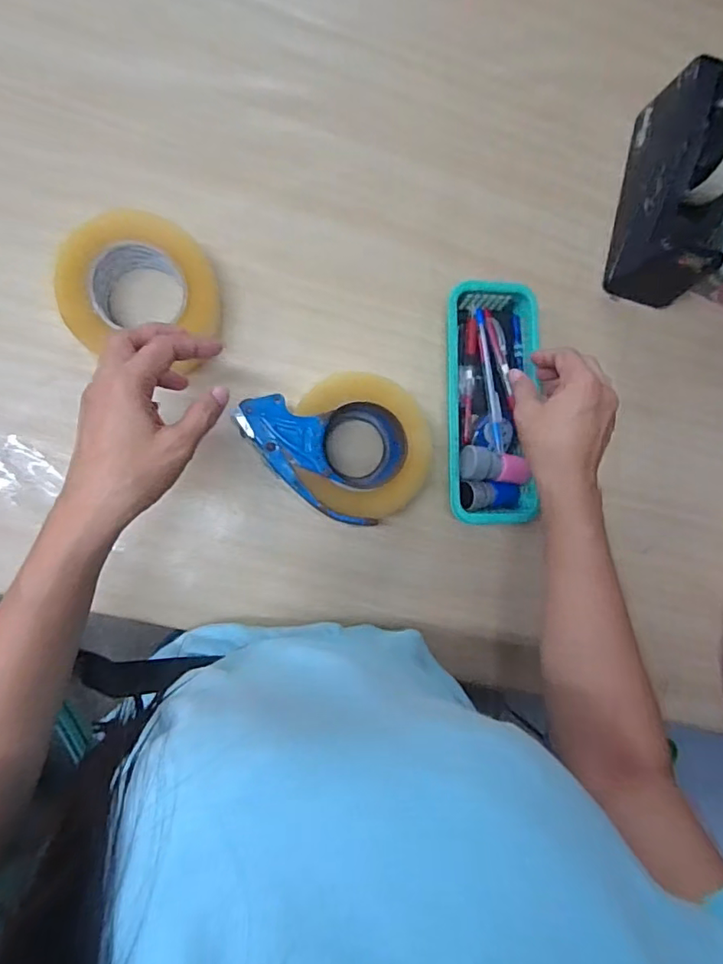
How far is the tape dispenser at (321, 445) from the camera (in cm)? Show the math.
Edge pixels: (239, 430), (430, 430)
Physical size parallel to the image plane ≈ 17.5 cm
Size in the image = 430 − 239 = 191 px
Focal length ≈ 550 px
Distance = focal length × physical size / size in the image = 550 × 17.5 / 191 = 50.4 cm
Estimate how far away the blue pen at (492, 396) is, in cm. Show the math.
Edge pixels: (484, 309), (495, 451)
Physical size parallel to the image plane ≈ 13.4 cm
Size in the image = √((495 − 484)² + (451 − 309)²) = 142 px
Distance = focal length × physical size / size in the image = 550 × 13.4 / 142 = 51.9 cm
